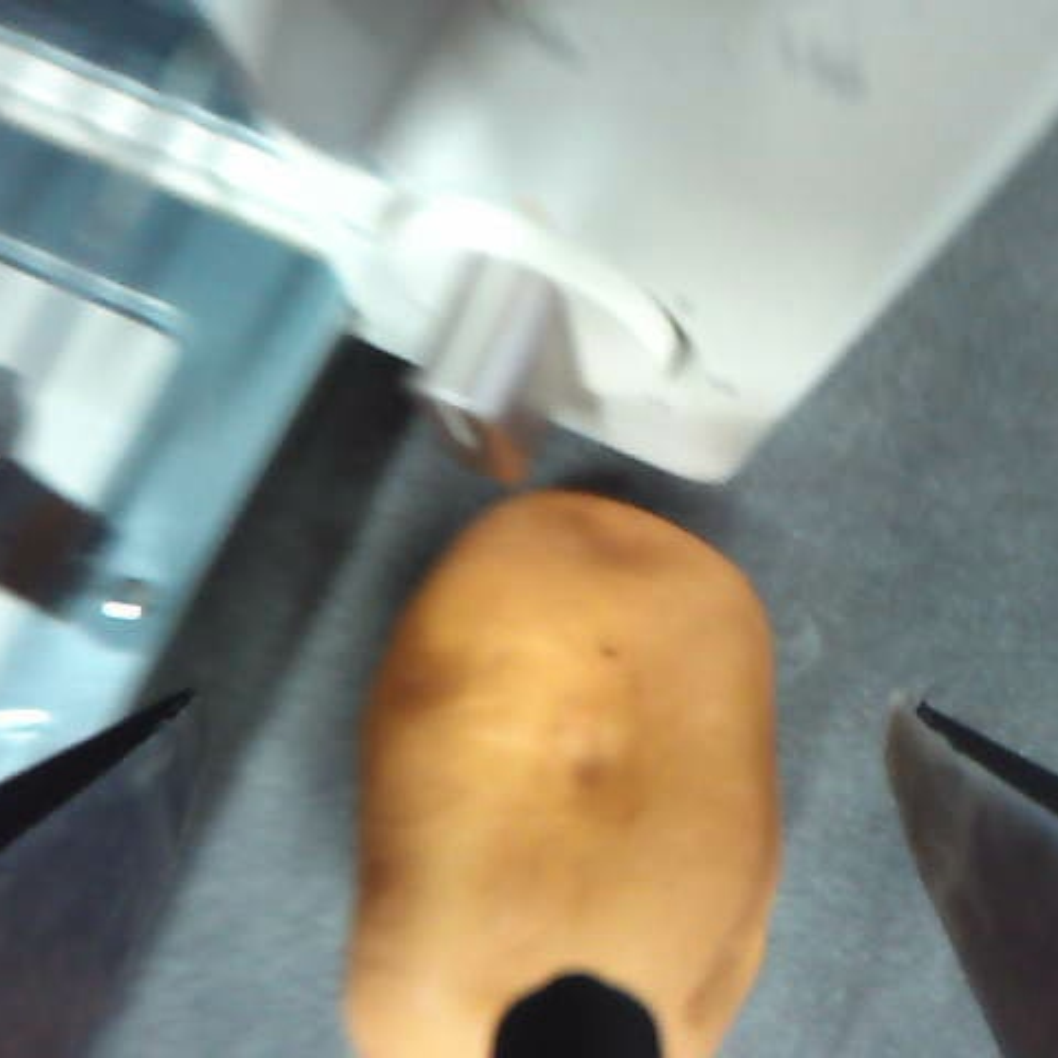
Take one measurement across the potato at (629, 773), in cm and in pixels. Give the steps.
Actual size ≈ 5.9 cm
Opposite edges: (358, 773), (776, 773)
Apparent size = 776 − 358 = 418 px
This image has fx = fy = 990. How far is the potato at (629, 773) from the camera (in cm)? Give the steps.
Depth = focal length × actual size ÷ apparent size = 990 × 5.9 ÷ 418 = 14.0 cm
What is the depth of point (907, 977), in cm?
17.6
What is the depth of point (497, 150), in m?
0.084
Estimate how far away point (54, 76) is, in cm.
15.4
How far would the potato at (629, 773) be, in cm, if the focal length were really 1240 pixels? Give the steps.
Depth = focal length × actual size ÷ apparent size = 1240 × 5.9 ÷ 418 = 17.5 cm
